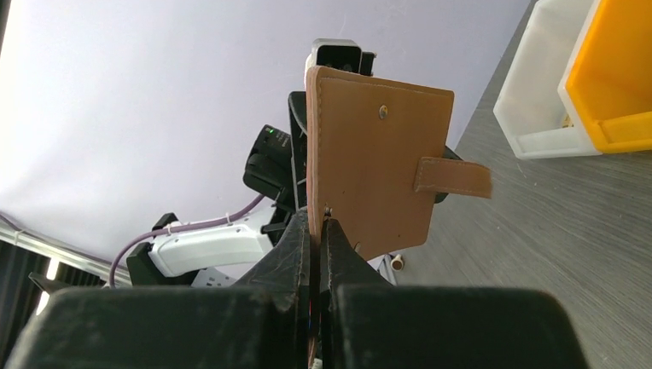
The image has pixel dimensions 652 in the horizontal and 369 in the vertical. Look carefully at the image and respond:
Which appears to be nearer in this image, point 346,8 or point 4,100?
point 346,8

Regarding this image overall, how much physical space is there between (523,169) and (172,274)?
1.561ft

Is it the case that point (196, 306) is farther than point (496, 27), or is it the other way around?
point (496, 27)

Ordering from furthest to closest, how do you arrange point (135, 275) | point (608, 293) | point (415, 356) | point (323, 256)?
point (135, 275) > point (608, 293) > point (323, 256) > point (415, 356)

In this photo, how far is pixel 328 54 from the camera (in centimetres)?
32.9

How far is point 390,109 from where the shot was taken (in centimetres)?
14.7

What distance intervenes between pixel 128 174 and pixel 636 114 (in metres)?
0.86

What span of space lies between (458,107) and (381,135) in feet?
2.23

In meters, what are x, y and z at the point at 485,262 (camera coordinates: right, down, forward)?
(0.200, 0.098, 0.464)

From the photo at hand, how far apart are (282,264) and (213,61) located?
29.23 inches

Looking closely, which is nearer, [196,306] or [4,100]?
[196,306]

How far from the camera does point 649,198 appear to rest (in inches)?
11.22

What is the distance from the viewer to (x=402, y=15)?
2.351ft

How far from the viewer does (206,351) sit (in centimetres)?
3.1

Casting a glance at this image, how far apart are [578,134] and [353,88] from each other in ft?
0.94

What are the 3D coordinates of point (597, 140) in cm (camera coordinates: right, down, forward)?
(22.5, -3.7, 30.2)

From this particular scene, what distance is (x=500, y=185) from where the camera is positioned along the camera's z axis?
49.9cm

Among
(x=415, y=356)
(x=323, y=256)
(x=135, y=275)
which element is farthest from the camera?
(x=135, y=275)

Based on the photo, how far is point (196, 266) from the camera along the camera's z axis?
47.9cm

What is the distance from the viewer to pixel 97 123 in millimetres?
786

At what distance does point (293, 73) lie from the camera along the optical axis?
0.75 metres

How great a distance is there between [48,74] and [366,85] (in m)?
0.88

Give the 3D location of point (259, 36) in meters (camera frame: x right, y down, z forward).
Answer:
(-0.132, -0.297, 0.731)
